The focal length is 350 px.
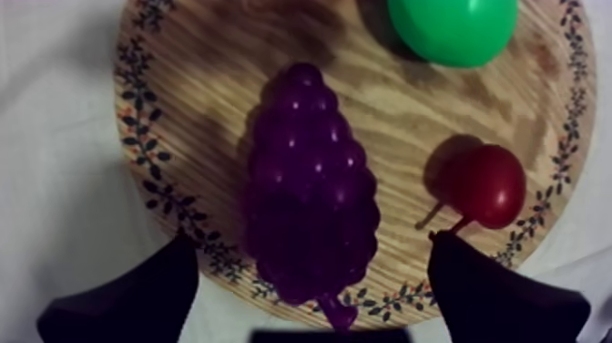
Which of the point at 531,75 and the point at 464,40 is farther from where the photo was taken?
the point at 531,75

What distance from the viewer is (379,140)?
0.203 meters

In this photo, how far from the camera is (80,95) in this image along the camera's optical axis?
181 millimetres

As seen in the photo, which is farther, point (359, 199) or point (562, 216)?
point (562, 216)

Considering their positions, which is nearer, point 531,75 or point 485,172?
point 485,172

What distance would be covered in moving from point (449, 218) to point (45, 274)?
30.0 cm

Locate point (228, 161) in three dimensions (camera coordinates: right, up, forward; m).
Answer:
(-0.043, 0.007, 0.194)

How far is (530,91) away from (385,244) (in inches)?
5.73

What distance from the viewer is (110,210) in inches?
7.93

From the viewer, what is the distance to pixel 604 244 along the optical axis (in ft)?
0.822

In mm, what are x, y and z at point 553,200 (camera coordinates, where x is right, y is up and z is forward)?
(186, -19, 217)

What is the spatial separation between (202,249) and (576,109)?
0.279 m

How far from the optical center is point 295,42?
18.5cm

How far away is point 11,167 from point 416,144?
0.278 metres

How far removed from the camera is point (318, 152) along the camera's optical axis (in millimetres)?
158

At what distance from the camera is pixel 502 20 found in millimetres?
132

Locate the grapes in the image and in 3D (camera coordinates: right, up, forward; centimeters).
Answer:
[314, 192], at (0.4, -0.8, 15.6)

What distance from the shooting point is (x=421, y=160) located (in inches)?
8.19
